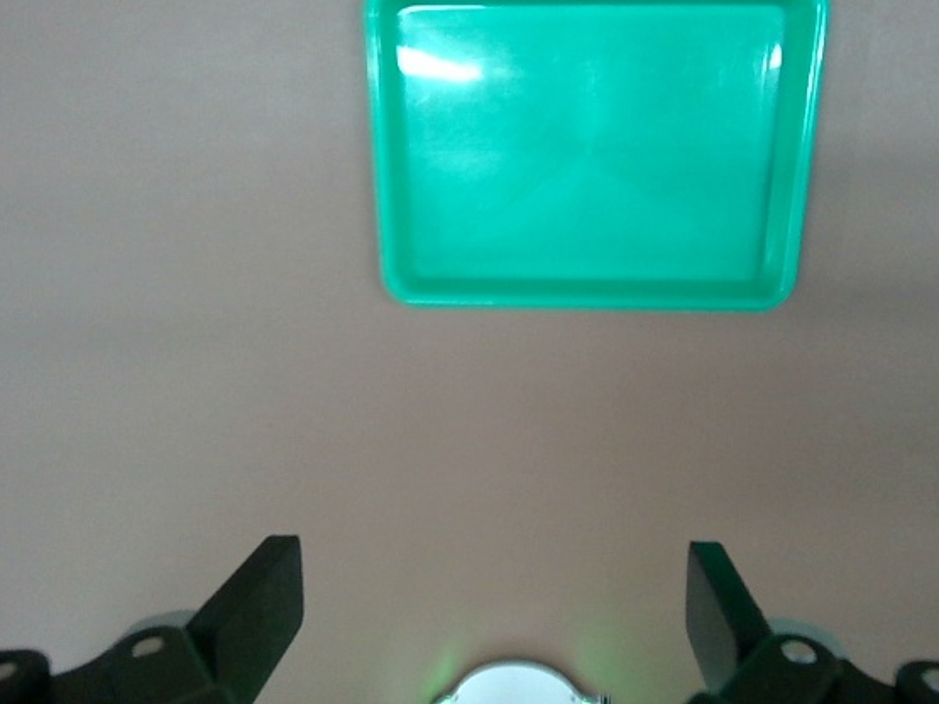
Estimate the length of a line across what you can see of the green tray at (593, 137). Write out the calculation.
Real span: about 33.7 cm
Edges: (374, 139), (812, 139)
Apparent span = 812 - 374 = 438 px
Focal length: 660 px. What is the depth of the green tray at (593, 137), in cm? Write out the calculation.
Distance from the camera = focal length * real span / apparent span = 660 * 33.7 / 438 = 50.8 cm
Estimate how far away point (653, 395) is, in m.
0.595
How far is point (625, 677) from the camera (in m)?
0.706
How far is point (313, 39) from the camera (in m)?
0.507
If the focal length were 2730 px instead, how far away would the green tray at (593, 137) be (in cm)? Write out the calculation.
Distance from the camera = focal length * real span / apparent span = 2730 * 33.7 / 438 = 210.0 cm
